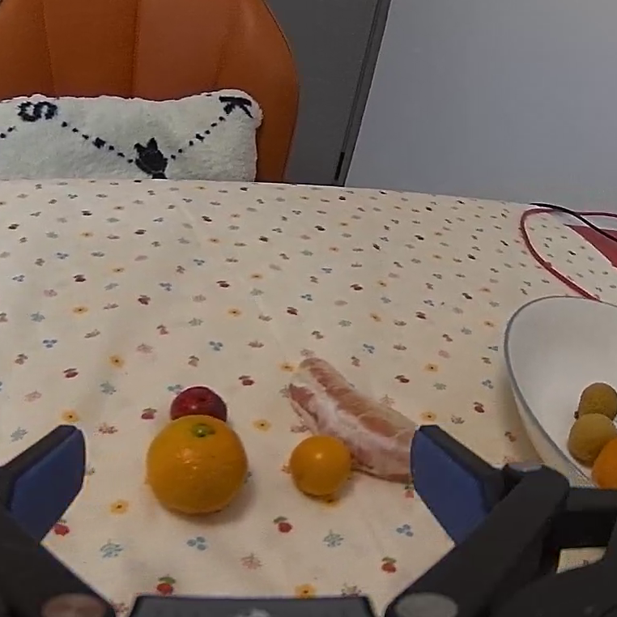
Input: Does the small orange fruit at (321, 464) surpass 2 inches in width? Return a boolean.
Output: false
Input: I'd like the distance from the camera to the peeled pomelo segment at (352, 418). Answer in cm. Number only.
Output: 26.6
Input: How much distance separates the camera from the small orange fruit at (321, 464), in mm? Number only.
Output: 242
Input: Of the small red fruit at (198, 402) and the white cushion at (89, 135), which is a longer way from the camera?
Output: white cushion
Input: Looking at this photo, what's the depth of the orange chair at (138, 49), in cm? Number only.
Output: 85.4
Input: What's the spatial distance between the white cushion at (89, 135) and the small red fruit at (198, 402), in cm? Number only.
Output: 56.4
